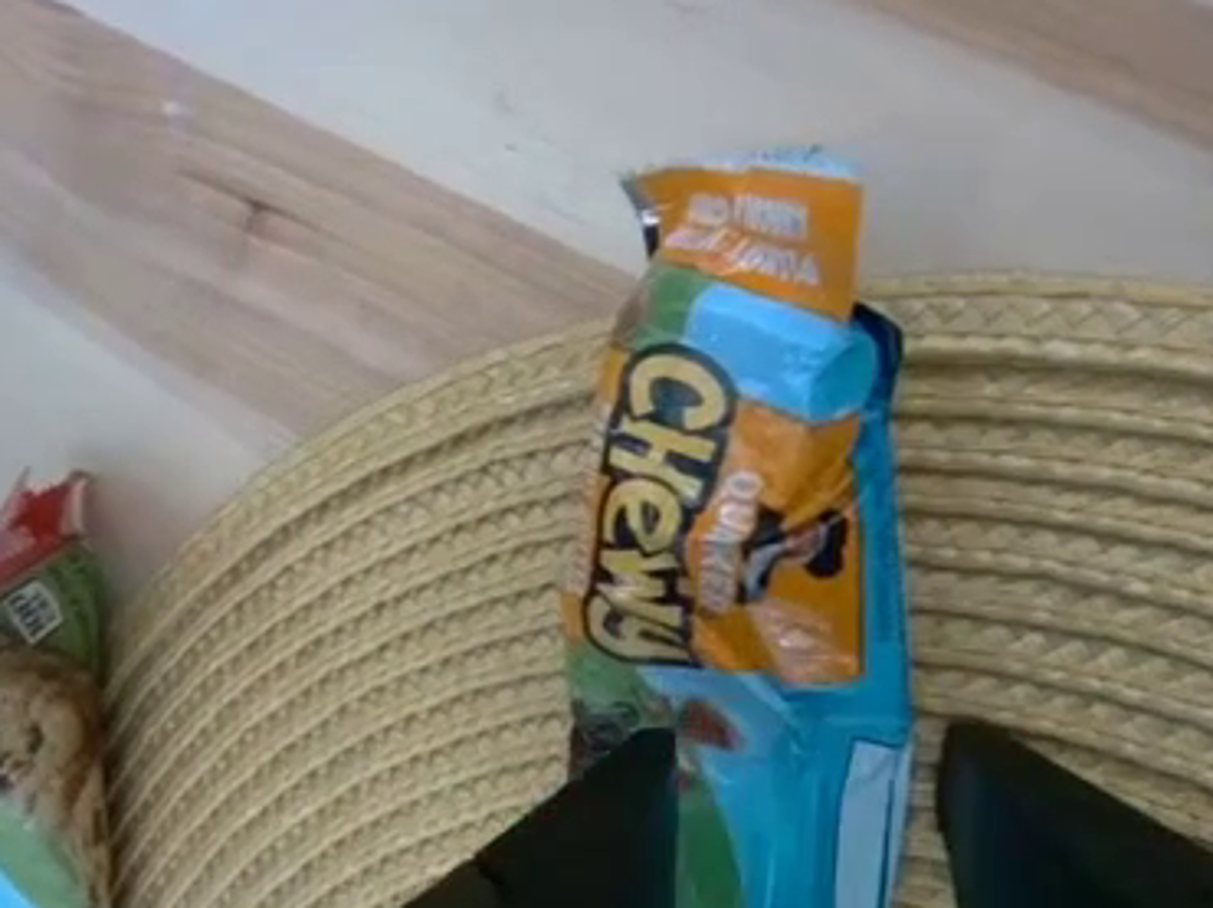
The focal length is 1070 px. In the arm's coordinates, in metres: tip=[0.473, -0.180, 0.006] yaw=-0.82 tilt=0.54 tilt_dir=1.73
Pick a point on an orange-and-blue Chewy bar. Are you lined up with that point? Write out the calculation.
Orange-and-blue Chewy bar: at (732, 552)
Going straight down, the gripper lands at: (821, 779)
Error right in the picture ≈ -0.002 m
Error up in the picture ≈ 0.024 m
Picture right, in the arm's axes = (cos(yaw), sin(yaw)) = (cos(-0.82), sin(-0.82)) = (0.682, -0.731)
Picture up, in the arm's axes = (-sin(yaw), cos(yaw)) = (0.731, 0.682)
Move = error right × picture right + error up × picture up = -0.002 × (0.682, -0.731) + 0.024 × (0.731, 0.682) = (0.016, 0.018) m
Target = tip + move = (0.473, -0.180) + (0.016, 0.018) = (0.489, -0.162) m
Length of the move = √(0.016² + 0.018²) = 0.024 m
Lined up (within 0.02 m)? 0.024 ≥ 0.02, so no
